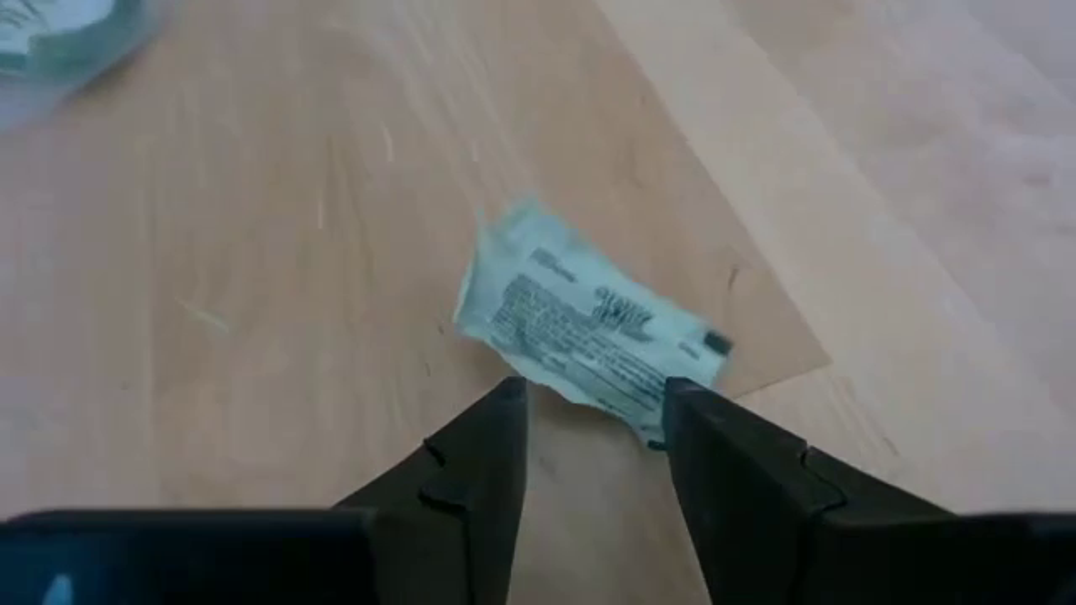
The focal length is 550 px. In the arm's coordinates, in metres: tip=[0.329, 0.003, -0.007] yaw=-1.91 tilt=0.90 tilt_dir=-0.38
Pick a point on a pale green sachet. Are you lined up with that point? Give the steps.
Pale green sachet: pixel (596, 338)
Where the gripper would land, going straight down: (594, 398)
Error right in the image ≈ 0.000 m
Error up in the image ≈ 0.010 m
Image right, in the arm's axes = (cos(yaw), sin(yaw)) = (cos(-1.91), sin(-1.91)) = (-0.333, -0.943)
Image up, in the arm's axes = (-sin(yaw), cos(yaw)) = (0.943, -0.333)
Move = error right · image right + error up · image up = 0.000 · (-0.333, -0.943) + 0.010 · (0.943, -0.333) = (0.009, -0.003) m
New position = tip + move = (0.329, 0.003) + (0.009, -0.003) = (0.338, 0.000) m
Length of the move = √(0.009² + (-0.003)²) = 0.009 m
Lined up (within 0.02 m)? 0.009 < 0.02, so yes
